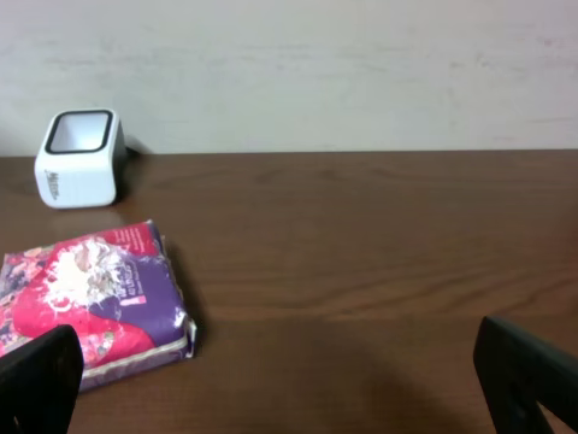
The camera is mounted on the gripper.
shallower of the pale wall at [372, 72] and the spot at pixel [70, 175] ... The spot at pixel [70, 175]
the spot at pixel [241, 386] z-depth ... 26.6 cm
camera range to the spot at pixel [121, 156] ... 50.5 cm
